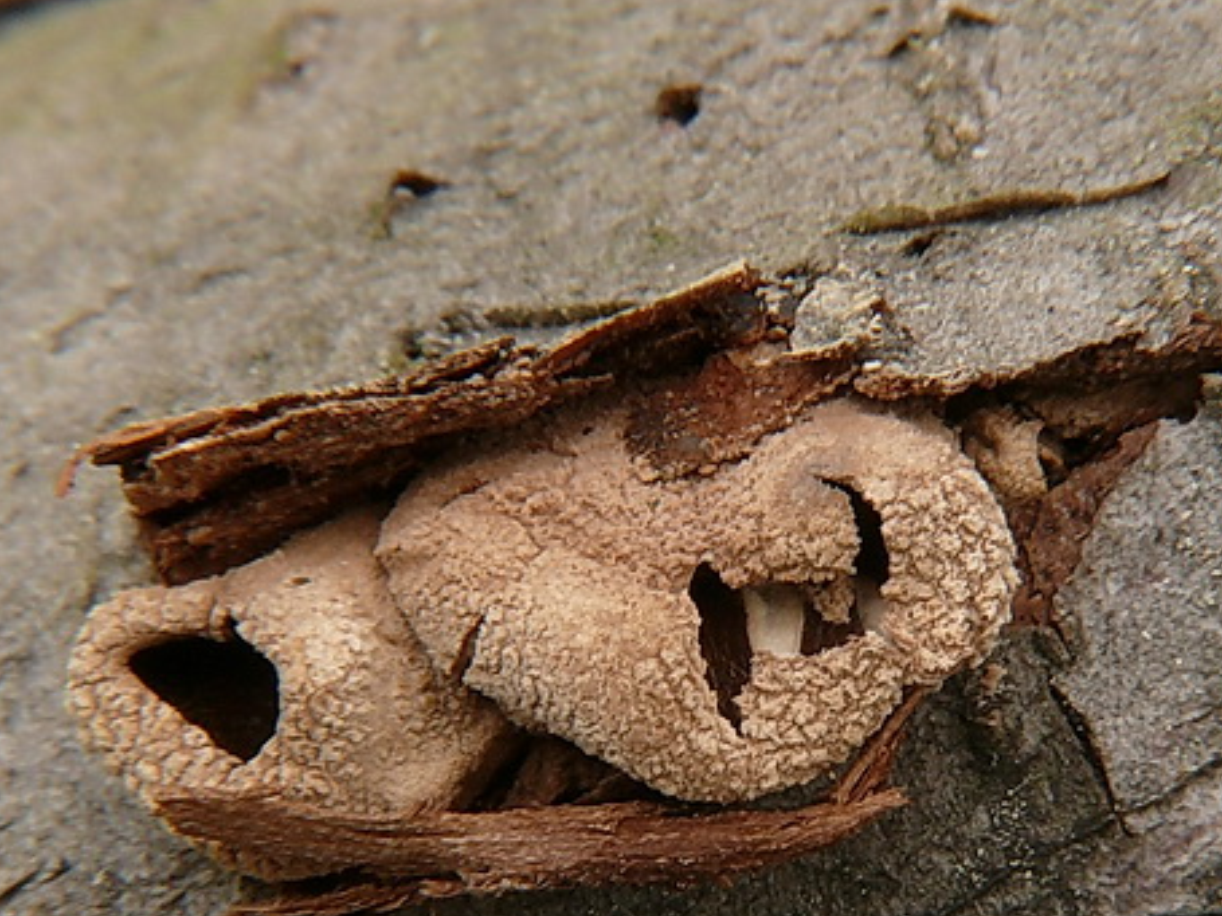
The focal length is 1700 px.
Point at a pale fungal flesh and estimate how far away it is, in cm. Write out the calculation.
Position in the image: (562, 619)
Edge pixels: (79, 707), (1013, 546)
Apparent size = sqrt((1013 - 79)^2 + (707 - 546)^2) = 948 px
True size ≈ 2.0 cm
Depth = focal length * true size / apparent size = 1700 * 2.0 / 948 = 3.6 cm
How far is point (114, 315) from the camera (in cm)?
4.6
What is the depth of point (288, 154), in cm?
4.8
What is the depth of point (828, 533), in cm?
3.5
